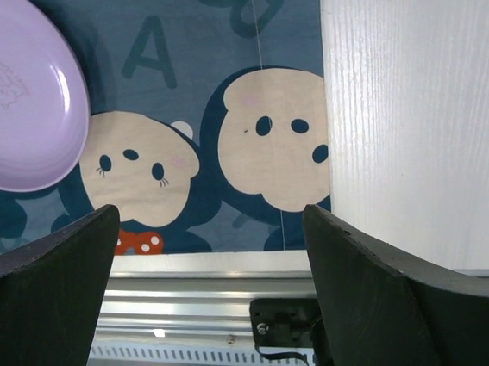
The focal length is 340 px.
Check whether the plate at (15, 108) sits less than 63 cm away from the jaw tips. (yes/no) yes
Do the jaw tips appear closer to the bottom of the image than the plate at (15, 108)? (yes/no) yes
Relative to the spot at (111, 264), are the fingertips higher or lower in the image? higher
